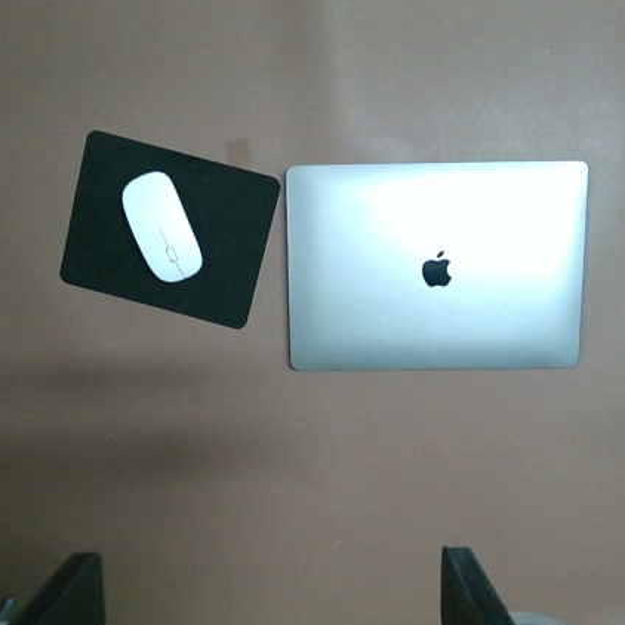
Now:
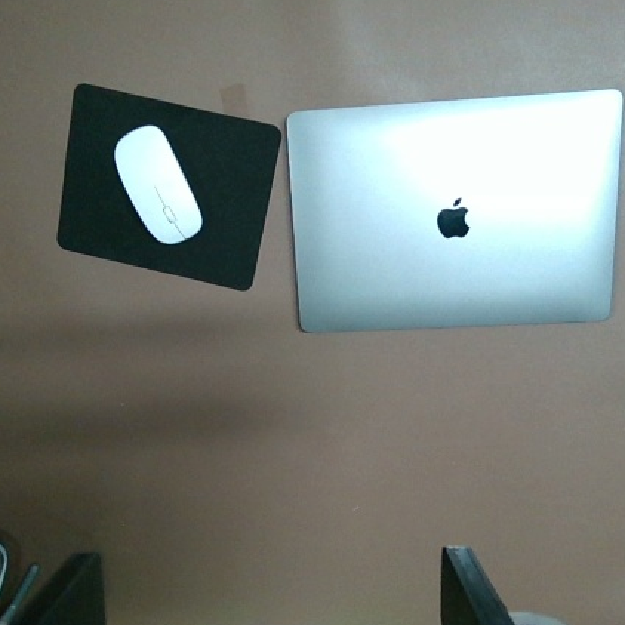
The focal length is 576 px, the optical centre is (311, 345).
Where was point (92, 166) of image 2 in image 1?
[100, 207]
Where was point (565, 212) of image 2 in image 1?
[537, 267]
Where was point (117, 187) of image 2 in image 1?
[123, 227]
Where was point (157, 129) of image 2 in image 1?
[164, 175]
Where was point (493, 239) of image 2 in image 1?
[473, 289]
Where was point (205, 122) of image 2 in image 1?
[209, 171]
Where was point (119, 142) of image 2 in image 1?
[127, 186]
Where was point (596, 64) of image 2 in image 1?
[564, 138]
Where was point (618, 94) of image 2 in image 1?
[584, 165]
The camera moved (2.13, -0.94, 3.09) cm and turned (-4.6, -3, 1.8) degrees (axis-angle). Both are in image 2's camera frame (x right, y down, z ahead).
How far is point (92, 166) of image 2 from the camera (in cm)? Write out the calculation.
Match in image 1: (100, 207)
Lens distortion: small
Without the rotation = (100, 207) rotated by (4.6, 3, -1.8) degrees = (124, 166)
Parallax in x = 124 - 92 = 32 px
Pixels from centre = 124 - 311 = -187 px
Depth = (focal length * move right - pixels from centre * move ahead) / parallax = (576 * 2.13 - (-187) * 3.09) / 32 = (1226.88 - (-577.83)) / 32 = 1804.71 / 32 = 56.4 cm
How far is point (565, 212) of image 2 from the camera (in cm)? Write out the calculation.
Match in image 1: (537, 267)
Lens distortion: small
Without the rotation = (537, 267) rotated by (4.6, 3, -1.8) degrees = (573, 209)
Parallax in x = 573 - 565 = 8 px, too small to triangulate
Depth ~ 53.5 cm
